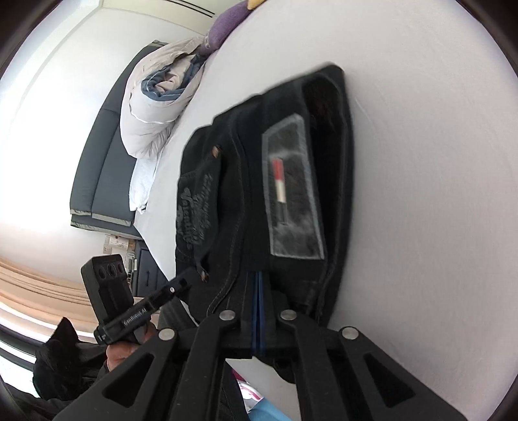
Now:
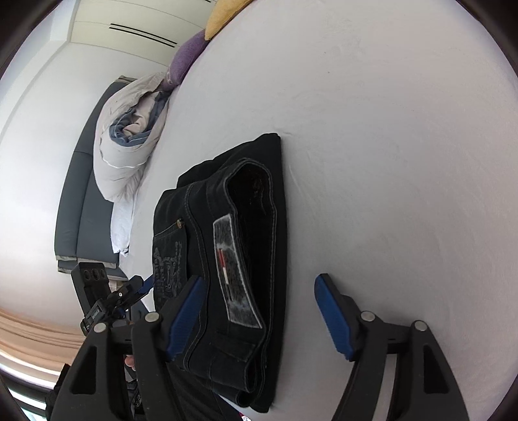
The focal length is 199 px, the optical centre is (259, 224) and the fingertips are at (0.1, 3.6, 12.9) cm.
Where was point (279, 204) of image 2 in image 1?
[349, 122]
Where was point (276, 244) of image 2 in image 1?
[346, 159]
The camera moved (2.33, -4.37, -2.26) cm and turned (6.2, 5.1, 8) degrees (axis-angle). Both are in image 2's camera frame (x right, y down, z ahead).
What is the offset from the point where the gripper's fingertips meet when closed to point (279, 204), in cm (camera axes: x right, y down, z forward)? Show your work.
In image 1: (349, 122)
Lens distortion: too large to triangulate
Estimated depth ≈ 14.4 cm
Right of the camera = (x - centre x) · depth / focal length = (279 - 259) · 14.4 / 199 = 1.4 cm
Down from the camera = (y - centre y) · depth / focal length = (204 - 224) · 14.4 / 199 = -1.4 cm
From the fingertips = (right, down, depth) - fingertips = (1.4, -1.4, 14.4) - (0.1, 3.6, 12.9) = (1.3, -5.0, 1.5) cm
Between the fingers? no
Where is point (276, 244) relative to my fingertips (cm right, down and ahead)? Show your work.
In image 1: (346, 159)
Lens distortion: too large to triangulate
Estimated depth ≈ 13.7 cm
Right of the camera = (x - centre x) · depth / focal length = (276 - 259) · 13.7 / 199 = 1.2 cm
Down from the camera = (y - centre y) · depth / focal length = (244 - 224) · 13.7 / 199 = 1.4 cm
From the fingertips = (right, down, depth) - fingertips = (1.2, 1.4, 13.7) - (0.1, 3.6, 12.9) = (1.1, -2.2, 0.8) cm
Between the fingers? no
